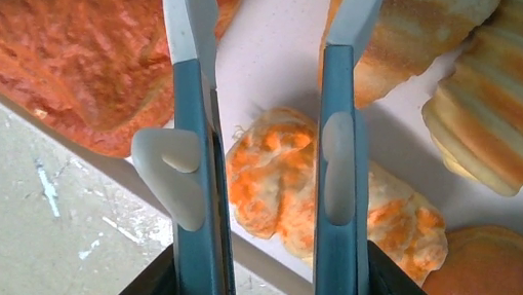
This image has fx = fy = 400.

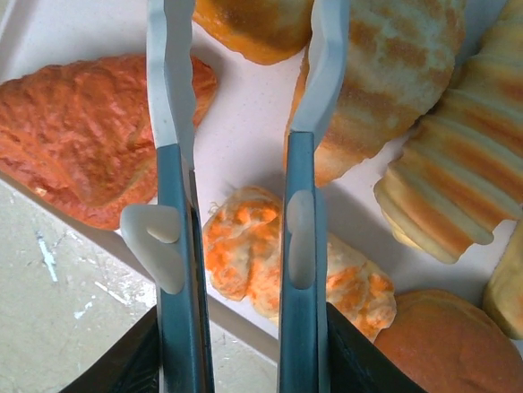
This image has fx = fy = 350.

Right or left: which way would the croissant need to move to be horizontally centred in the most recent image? left
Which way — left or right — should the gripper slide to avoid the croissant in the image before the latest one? left
